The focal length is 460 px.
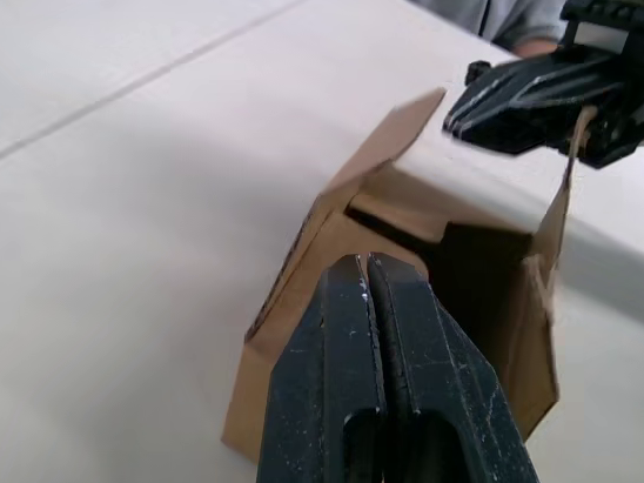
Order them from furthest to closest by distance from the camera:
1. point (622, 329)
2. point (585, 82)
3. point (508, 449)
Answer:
1. point (622, 329)
2. point (585, 82)
3. point (508, 449)

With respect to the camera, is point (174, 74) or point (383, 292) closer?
point (383, 292)

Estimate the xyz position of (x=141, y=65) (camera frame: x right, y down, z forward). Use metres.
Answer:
(-0.122, -0.119, 0.310)

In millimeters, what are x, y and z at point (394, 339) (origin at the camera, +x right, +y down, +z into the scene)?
(10, 14, 65)

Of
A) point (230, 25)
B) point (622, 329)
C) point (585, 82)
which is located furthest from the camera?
point (230, 25)

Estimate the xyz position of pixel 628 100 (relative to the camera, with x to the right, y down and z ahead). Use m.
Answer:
(0.117, -0.054, 0.175)

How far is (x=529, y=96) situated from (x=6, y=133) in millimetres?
244

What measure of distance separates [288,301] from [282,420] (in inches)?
3.08

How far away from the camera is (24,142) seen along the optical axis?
0.23 metres

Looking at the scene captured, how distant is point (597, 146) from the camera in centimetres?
18.9

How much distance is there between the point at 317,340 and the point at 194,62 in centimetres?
31.4

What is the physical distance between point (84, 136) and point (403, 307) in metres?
0.23

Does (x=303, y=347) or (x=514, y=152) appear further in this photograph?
(x=514, y=152)

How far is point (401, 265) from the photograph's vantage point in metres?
0.08

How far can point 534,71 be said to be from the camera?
0.16 metres

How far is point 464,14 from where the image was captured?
0.83 metres

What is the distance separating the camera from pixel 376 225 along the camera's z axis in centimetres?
14.6

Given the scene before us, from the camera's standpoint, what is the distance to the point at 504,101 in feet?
0.51

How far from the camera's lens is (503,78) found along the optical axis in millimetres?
165

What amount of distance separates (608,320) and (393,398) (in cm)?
26.3

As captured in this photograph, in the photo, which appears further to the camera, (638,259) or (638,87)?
(638,259)

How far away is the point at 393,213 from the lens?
146mm

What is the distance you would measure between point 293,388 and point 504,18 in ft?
3.29
